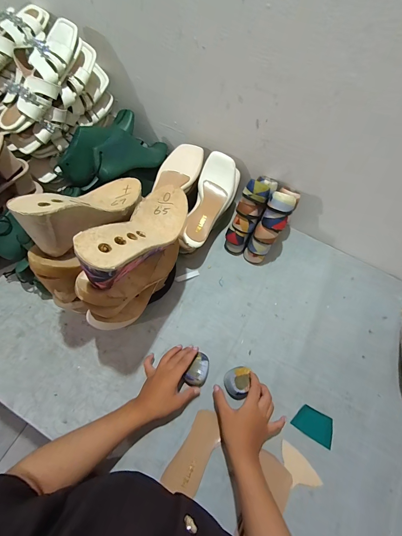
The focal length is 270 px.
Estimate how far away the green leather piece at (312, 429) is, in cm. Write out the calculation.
Opposite edges: (291, 420), (331, 445)
Actual span ≈ 9.5 cm
Span in pixels = √((331 - 291)² + (445 - 420)²) = 47 px
Distance = focal length · actual span / span in pixels = 270 · 9.5 / 47 = 54.6 cm
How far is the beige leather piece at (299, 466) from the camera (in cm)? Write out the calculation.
Opposite edges: (283, 439), (314, 487)
Actual span ≈ 10.8 cm
Span in pixels = √((314 - 283)² + (487 - 439)²) = 57 px
Distance = focal length · actual span / span in pixels = 270 · 10.8 / 57 = 51.2 cm
